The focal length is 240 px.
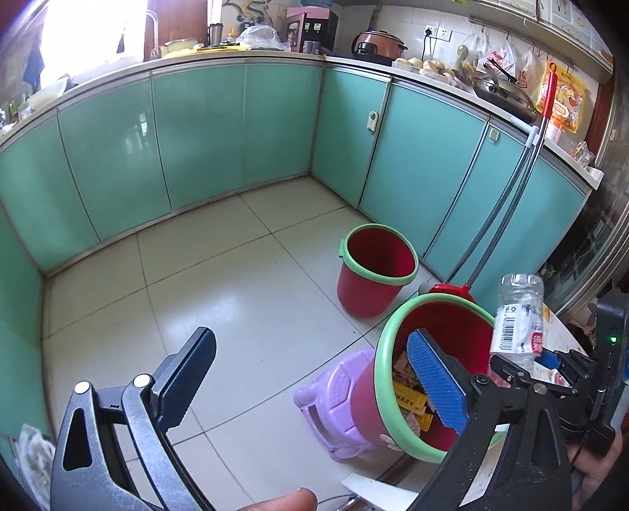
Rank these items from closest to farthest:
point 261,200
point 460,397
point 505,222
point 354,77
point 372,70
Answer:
1. point 460,397
2. point 505,222
3. point 372,70
4. point 354,77
5. point 261,200

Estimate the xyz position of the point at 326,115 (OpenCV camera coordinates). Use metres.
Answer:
(0.089, -0.750, 1.114)

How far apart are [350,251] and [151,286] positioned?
2.495ft

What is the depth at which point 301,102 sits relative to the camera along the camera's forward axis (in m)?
1.054

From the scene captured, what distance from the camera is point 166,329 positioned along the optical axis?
2.280 feet

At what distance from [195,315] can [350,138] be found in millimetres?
1024

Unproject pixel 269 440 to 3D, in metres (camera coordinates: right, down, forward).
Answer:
(-0.110, 0.499, 0.516)

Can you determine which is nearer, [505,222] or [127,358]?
[505,222]

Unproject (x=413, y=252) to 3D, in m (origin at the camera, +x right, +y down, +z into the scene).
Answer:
(0.333, -0.017, 0.725)

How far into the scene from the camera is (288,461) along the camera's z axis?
0.476 meters

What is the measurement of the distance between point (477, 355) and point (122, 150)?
1.252 meters

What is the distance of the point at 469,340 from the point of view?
331 mm

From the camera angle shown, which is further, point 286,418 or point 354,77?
point 354,77

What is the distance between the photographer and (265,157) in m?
1.188

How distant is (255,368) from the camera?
0.663 m

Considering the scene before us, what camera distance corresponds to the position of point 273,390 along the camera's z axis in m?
0.622

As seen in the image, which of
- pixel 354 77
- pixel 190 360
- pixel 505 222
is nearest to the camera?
pixel 190 360

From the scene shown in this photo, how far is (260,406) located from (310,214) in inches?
36.01

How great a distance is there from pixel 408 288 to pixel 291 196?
30.55 inches

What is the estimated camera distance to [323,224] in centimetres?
116.4

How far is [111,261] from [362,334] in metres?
1.109

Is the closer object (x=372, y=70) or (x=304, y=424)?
(x=304, y=424)

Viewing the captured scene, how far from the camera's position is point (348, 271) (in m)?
0.725
